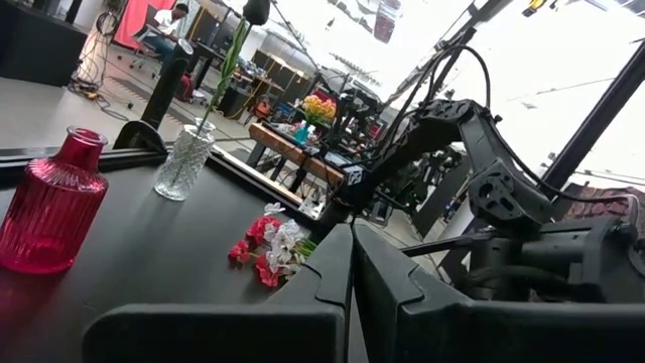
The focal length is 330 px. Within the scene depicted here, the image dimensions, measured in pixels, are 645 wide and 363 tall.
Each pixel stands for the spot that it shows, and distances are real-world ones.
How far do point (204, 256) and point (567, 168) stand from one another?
755mm

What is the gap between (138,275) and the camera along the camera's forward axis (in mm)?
345

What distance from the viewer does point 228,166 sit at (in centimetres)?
82.1

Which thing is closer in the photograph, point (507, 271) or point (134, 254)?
point (507, 271)

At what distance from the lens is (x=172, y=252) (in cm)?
41.2

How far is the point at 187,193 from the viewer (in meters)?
0.560

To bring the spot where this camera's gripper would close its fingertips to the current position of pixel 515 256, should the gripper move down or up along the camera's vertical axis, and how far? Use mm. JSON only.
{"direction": "down", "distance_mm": 50}

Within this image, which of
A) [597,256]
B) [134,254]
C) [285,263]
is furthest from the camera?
[285,263]

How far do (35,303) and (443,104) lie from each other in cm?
56.2

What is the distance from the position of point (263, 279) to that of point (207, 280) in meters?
0.086

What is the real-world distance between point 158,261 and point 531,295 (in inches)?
15.63

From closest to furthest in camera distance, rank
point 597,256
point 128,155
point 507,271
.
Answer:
point 597,256
point 507,271
point 128,155

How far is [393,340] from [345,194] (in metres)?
0.681

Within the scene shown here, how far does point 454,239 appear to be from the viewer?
73.3 cm

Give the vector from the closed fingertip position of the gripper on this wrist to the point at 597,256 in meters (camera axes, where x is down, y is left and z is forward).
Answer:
(0.035, -0.193, 0.131)

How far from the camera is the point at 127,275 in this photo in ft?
1.106

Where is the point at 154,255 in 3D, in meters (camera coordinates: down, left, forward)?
(0.085, 0.203, 0.388)

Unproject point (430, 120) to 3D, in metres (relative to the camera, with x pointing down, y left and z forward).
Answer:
(-0.107, -0.177, 0.544)

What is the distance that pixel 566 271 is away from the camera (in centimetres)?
26.2

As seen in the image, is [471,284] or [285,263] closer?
[471,284]

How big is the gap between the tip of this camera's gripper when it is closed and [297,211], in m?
0.690

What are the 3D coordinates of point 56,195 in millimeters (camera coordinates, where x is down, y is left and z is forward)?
(9, 223, 269)

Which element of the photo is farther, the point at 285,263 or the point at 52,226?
the point at 285,263

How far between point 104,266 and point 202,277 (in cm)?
10.5

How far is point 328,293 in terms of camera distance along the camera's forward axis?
0.062 m

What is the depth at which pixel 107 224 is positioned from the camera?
394 mm

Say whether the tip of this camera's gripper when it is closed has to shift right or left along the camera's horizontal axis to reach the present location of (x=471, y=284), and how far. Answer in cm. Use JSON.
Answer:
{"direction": "right", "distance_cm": 13.5}
